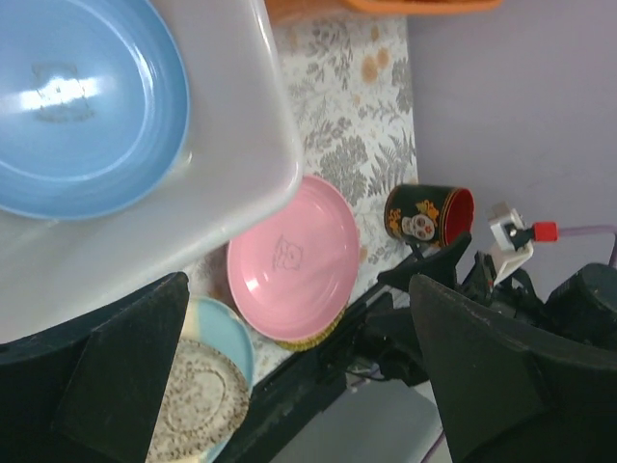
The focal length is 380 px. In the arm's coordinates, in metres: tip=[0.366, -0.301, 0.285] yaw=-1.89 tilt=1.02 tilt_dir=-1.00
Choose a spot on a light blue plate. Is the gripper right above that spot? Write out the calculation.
Light blue plate: at (94, 87)
Where the gripper would land: (102, 227)
Error right in the image: about 0.010 m (as if seen from straight overhead; perspective puts the point's pixel left of the landing spot)
Error up in the image: about 0.114 m
Image right, in the arm's axes = (cos(yaw), sin(yaw)) = (cos(-1.89), sin(-1.89)) = (-0.314, -0.949)
Image up, in the arm's axes = (-sin(yaw), cos(yaw)) = (0.949, -0.314)
Move = error right * image right + error up * image up = 0.010 * (-0.314, -0.949) + 0.114 * (0.949, -0.314) = (0.105, -0.045) m
New position = tip + move = (0.366, -0.301) + (0.105, -0.045) = (0.471, -0.346) m
Length of the move = sqrt(0.105^2 + (-0.045)^2) = 0.114 m
Lined up (within 0.02 m)? 0.114 >= 0.02, so no
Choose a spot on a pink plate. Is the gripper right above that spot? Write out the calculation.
Pink plate: at (292, 265)
Where the gripper would land: (102, 227)
Error right in the image: about 0.221 m
Error up in the image: about -0.068 m
Image right, in the arm's axes = (cos(yaw), sin(yaw)) = (cos(-1.89), sin(-1.89)) = (-0.314, -0.949)
Image up, in the arm's axes = (-sin(yaw), cos(yaw)) = (0.949, -0.314)
Move = error right * image right + error up * image up = 0.221 * (-0.314, -0.949) + (-0.068) * (0.949, -0.314) = (-0.134, -0.188) m
New position = tip + move = (0.366, -0.301) + (-0.134, -0.188) = (0.232, -0.489) m
Length of the move = sqrt((-0.134)^2 + (-0.188)^2) = 0.231 m
Lined up (within 0.02 m)? 0.231 >= 0.02, so no
